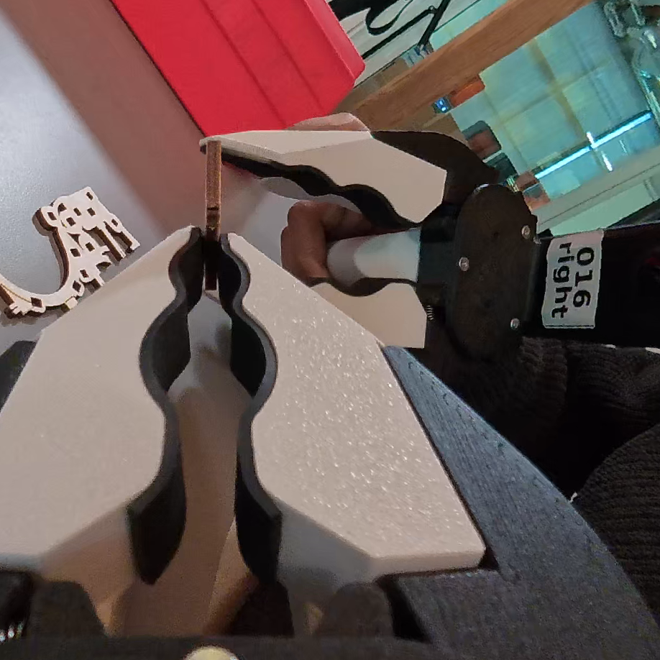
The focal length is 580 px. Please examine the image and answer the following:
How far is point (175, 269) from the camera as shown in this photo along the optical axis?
0.110 metres

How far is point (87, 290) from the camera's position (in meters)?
0.199

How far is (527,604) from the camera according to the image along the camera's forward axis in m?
0.068

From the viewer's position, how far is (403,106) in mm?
2780

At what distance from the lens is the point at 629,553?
11.10 inches

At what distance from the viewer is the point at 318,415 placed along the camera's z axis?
84 mm

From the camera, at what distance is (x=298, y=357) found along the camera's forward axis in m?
0.094

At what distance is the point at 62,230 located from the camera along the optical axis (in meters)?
0.194

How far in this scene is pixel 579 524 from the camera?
0.077m
